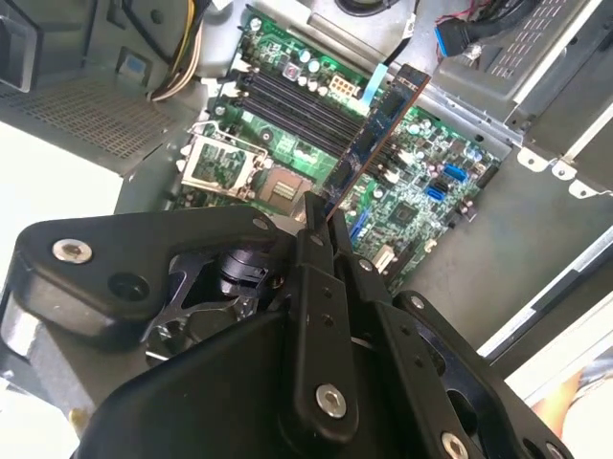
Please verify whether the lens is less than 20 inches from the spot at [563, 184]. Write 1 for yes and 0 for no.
1

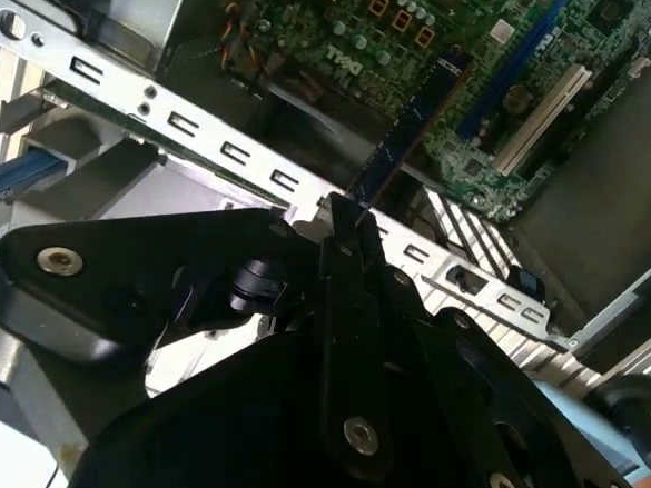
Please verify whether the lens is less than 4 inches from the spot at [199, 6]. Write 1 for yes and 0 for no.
0

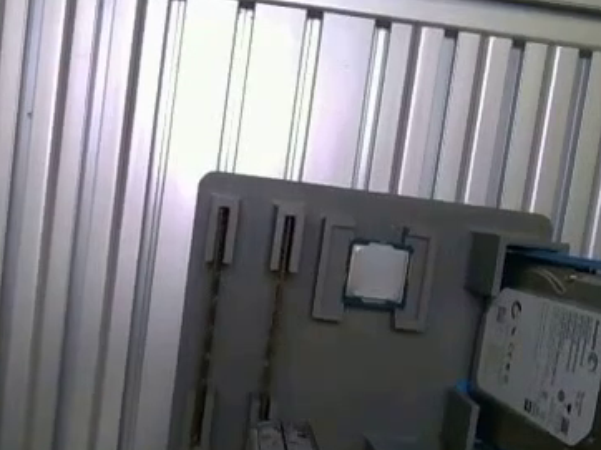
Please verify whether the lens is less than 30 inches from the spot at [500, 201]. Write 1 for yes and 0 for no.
1

